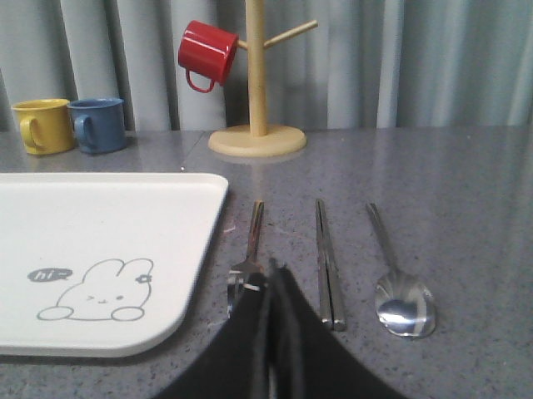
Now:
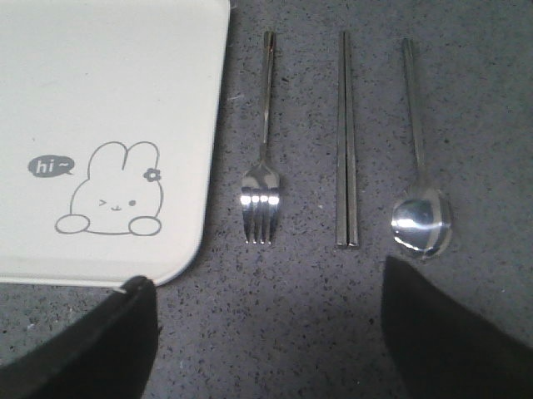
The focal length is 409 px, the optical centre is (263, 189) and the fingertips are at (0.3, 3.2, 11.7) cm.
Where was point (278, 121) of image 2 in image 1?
[265, 246]
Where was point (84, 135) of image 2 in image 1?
[88, 255]
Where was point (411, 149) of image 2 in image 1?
[385, 262]
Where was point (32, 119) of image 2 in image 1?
[44, 247]
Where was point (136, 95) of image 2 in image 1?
[141, 232]
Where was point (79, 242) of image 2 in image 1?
[58, 326]
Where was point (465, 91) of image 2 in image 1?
[425, 230]
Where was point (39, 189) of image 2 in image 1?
[32, 290]
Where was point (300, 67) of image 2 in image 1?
[283, 218]
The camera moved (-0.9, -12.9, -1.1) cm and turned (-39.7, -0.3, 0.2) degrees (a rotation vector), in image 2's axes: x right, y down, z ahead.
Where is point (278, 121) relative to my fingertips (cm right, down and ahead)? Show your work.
Same point in image 1: (265, 246)
Lens distortion: small
With the camera's turn undone = (265, 246) rotated by (39.7, 0.3, -0.2) degrees = (267, -64)
Disparity in y = -64 - 121 = -185 px
Pixels from centre = -64 - 189 = -253 px
Depth = (focal length * move down - pixels from centre * move ahead) / disparity = (409 * (-12.9) - (-253) * (-1.1)) / (-185) = (-5276.1 - 278.3) / (-185) = -5554.4 / (-185) = 30.0 cm
Right of the camera = (x - centre x) * depth / focal length = (278 - 263) * 30.0 / 409 = 1.1 cm
Down from the camera = (y - centre y) * depth / focal length = (121 - 189) * 30.0 / 409 = -5.0 cm
Offset = (right, down, depth) - fingertips = (1.1, -5.0, 30.0) - (0.3, 3.2, 11.7) = (0.8, -8.2, 18.3) cm
Between the fingers? no
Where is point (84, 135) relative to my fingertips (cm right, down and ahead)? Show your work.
Same point in image 1: (88, 255)
Lens distortion: small
With the camera's turn undone = (88, 255) rotated by (39.7, 0.3, -0.2) degrees = (65, -51)
Disparity in y = -51 - 135 = -186 px
Pixels from centre = -51 - 189 = -240 px
Depth = (focal length * move down - pixels from centre * move ahead) / disparity = (409 * (-12.9) - (-240) * (-1.1)) / (-186) = (-5276.1 - 264) / (-186) = -5540.1 / (-186) = 29.8 cm
Right of the camera ~ -12.9 cm
Down from the camera ~ -4.0 cm
Offset = (right, down, depth) - fingertips = (-12.9, -4.0, 29.8) - (0.3, 3.2, 11.7) = (-13.2, -7.2, 18.1) cm
Between the fingers? no
